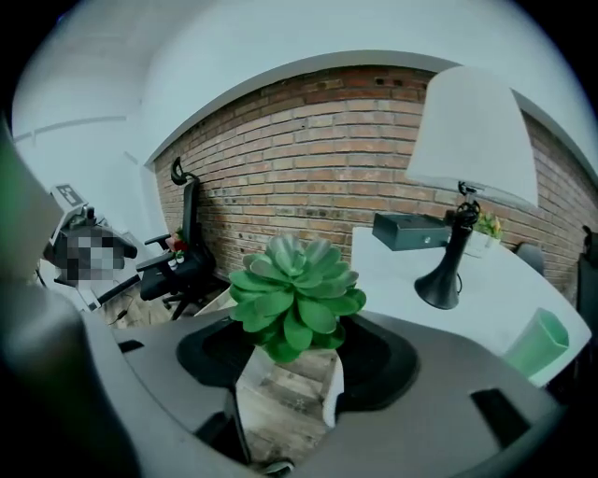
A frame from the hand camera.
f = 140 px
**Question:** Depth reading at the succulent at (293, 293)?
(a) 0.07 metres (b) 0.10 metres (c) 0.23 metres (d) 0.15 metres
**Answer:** a

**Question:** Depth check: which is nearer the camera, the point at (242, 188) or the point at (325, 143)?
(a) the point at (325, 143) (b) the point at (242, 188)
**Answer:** a

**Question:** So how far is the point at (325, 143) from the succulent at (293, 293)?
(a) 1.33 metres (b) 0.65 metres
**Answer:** b

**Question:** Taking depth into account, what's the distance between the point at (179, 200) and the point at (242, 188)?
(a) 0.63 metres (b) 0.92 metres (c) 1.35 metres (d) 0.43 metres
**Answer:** b

